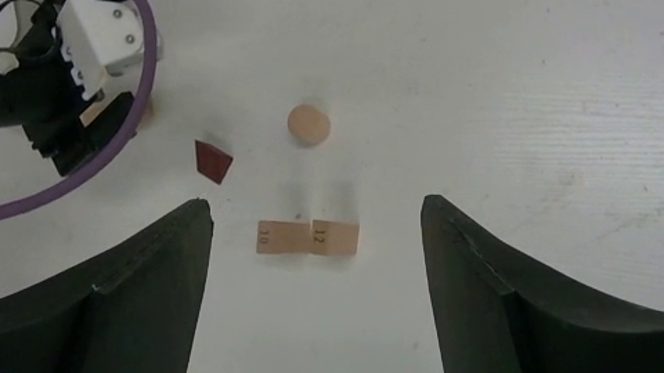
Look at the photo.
Query: To spot the dark red-brown cube seen at x=215, y=162 near the end of an edge-to-edge sweep of the photo, should the sweep begin at the right or left edge?
Result: right
Query: If only the left half of the picture were blacked out, would the dark red-brown cube seen at x=215, y=162 be mostly blacked out too?
Result: yes
